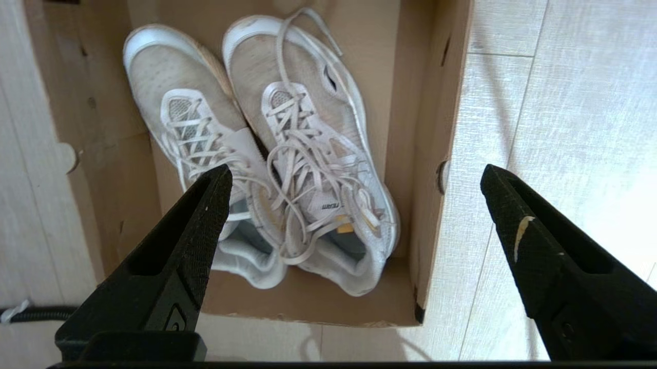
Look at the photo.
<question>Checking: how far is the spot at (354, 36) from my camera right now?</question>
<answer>0.339 m</answer>
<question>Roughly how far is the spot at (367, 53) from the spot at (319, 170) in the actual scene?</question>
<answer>0.140 m</answer>
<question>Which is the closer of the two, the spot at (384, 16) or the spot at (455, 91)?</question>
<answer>the spot at (455, 91)</answer>
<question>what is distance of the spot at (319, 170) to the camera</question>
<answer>0.303 m</answer>
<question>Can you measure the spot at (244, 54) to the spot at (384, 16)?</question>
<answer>0.145 m</answer>
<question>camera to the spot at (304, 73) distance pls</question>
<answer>0.308 m</answer>
